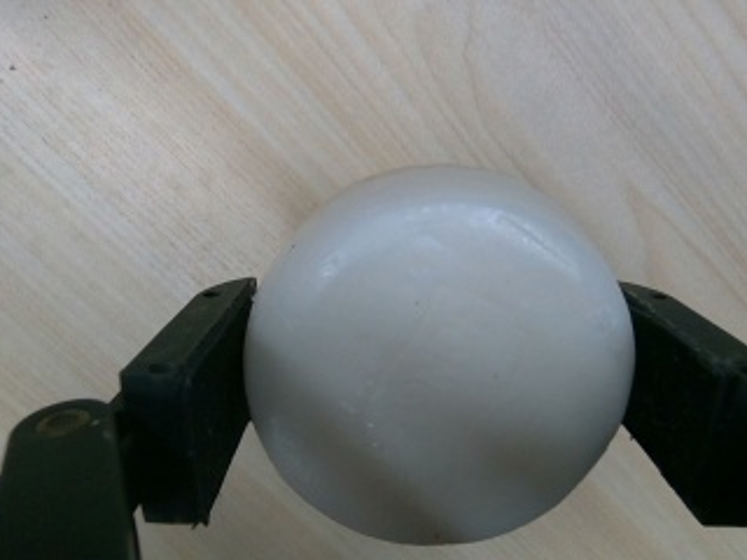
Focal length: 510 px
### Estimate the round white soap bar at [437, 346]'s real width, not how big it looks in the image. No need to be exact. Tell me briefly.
Maybe 64 millimeters.

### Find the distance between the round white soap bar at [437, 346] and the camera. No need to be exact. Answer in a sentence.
Its depth is about 76 millimeters.

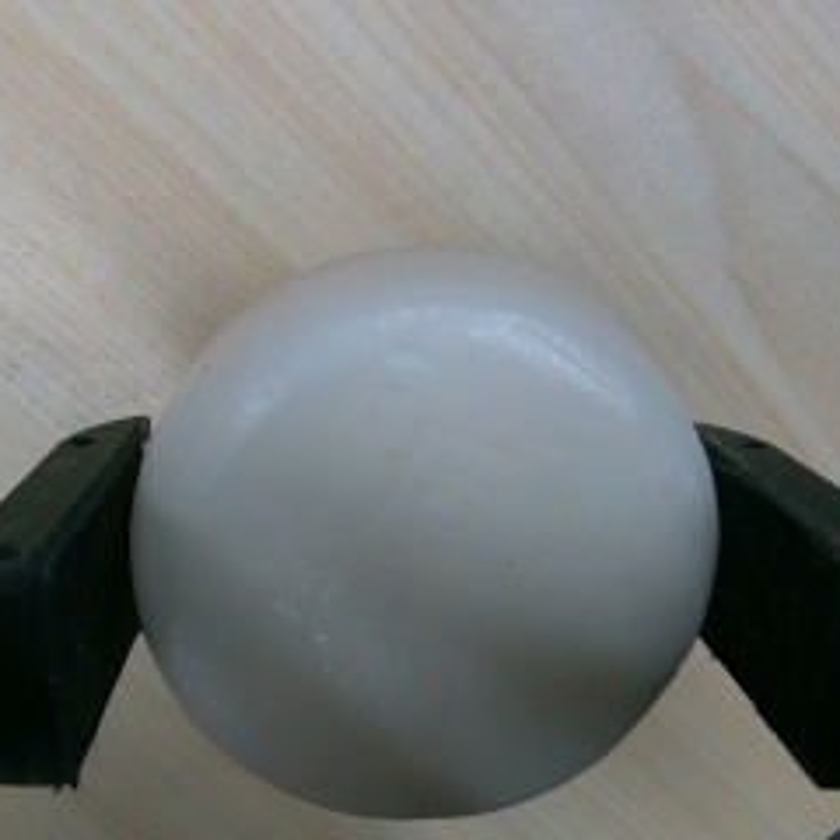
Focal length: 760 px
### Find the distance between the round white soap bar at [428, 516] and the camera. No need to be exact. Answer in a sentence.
Its depth is about 76 millimeters.

